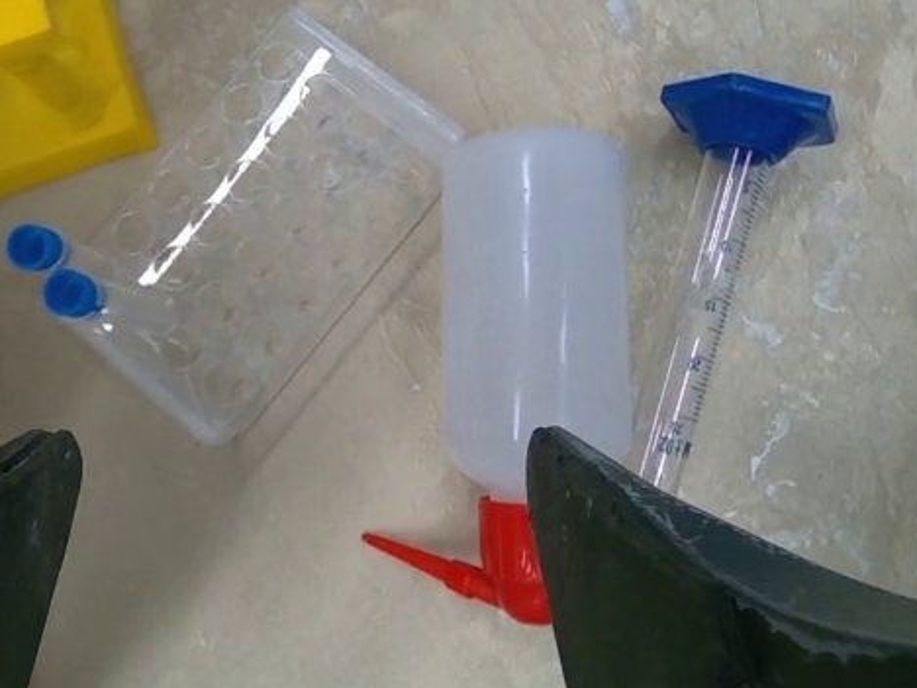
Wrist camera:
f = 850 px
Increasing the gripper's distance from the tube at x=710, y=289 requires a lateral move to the left.
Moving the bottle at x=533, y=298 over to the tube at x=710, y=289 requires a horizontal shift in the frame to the right.
